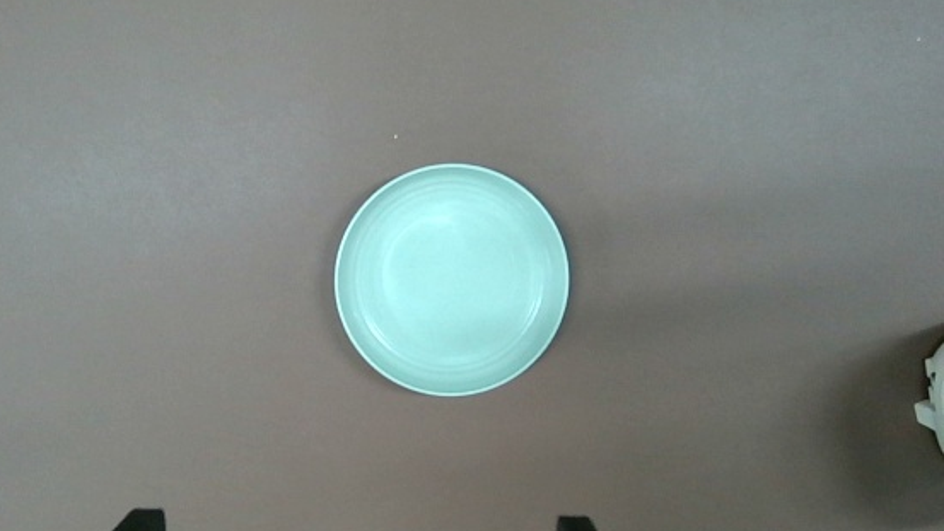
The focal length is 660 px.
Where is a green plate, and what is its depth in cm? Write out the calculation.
Position in the image: (453, 260)
Endpoints: (335, 280), (567, 280)
Size in the image = 567 - 335 = 232 px
Real size ≈ 18.5 cm
Distance = focal length * real size / size in the image = 660 * 18.5 / 232 = 52.6 cm
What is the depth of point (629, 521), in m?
0.569
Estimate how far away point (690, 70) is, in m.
0.510
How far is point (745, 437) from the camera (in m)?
0.555
